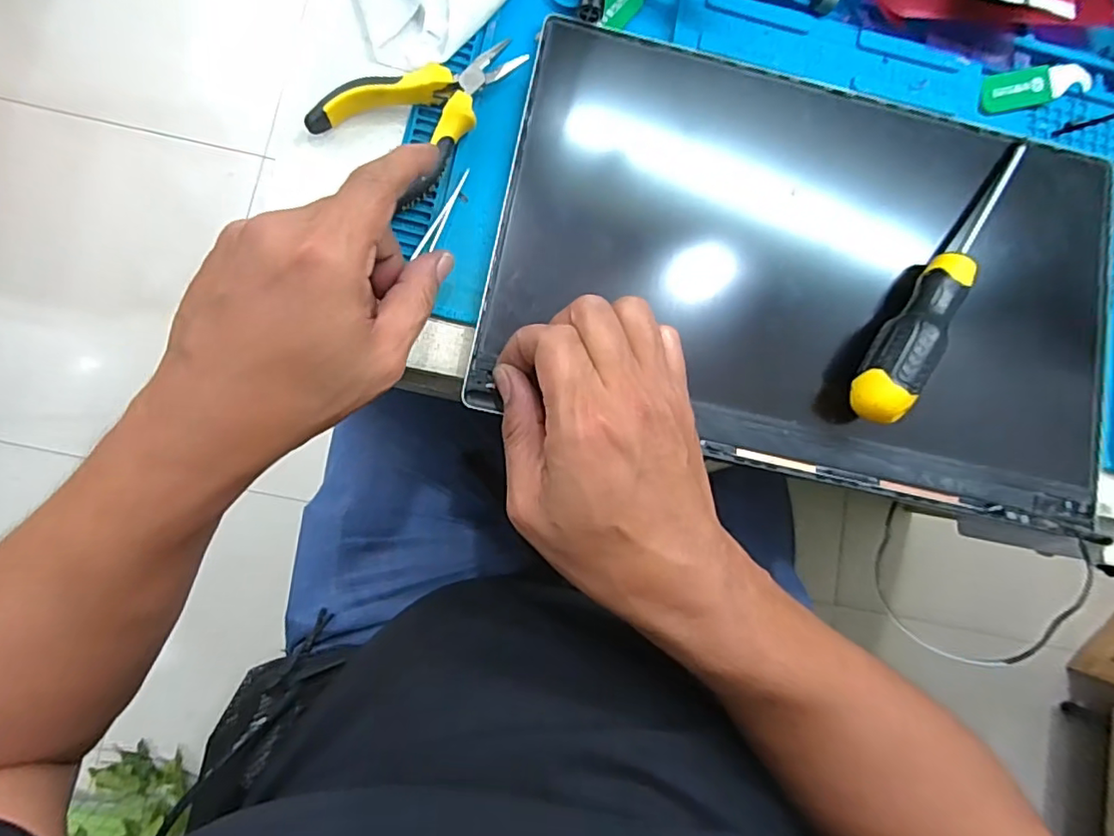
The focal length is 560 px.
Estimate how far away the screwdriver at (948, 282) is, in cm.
29.9
